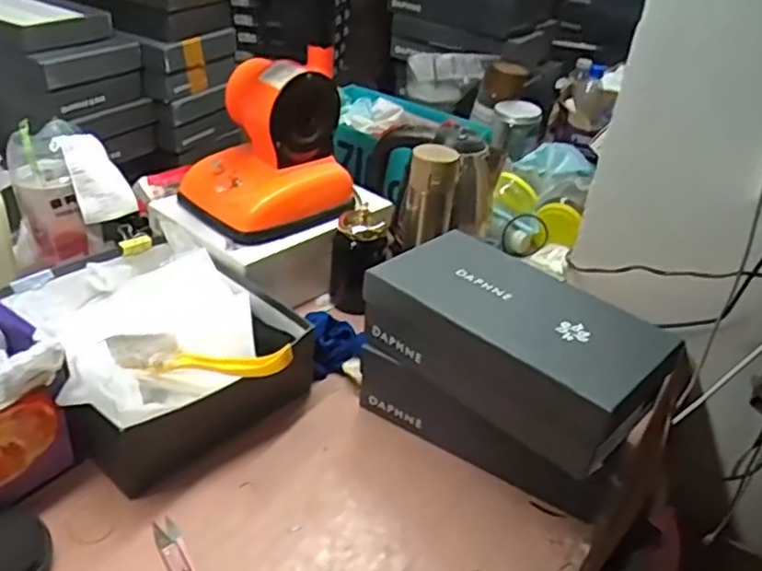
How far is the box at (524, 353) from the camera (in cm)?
72.1
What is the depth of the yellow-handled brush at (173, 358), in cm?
72.7
